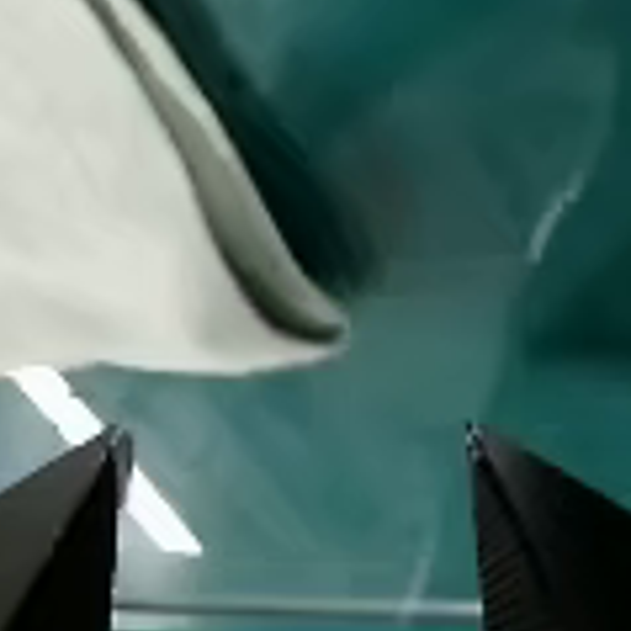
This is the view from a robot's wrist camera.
Estimate how far from the lens the spot at 299,39 is. (Unit: mm) Answer: 169 mm
Give an estimate of the distance between the spot at 87,13 and the spot at 241,71. (Unit: mm) Answer: 24 mm
What's the length of the vector from the spot at 267,241 to the spot at 543,29, in mm? Answer: 58 mm
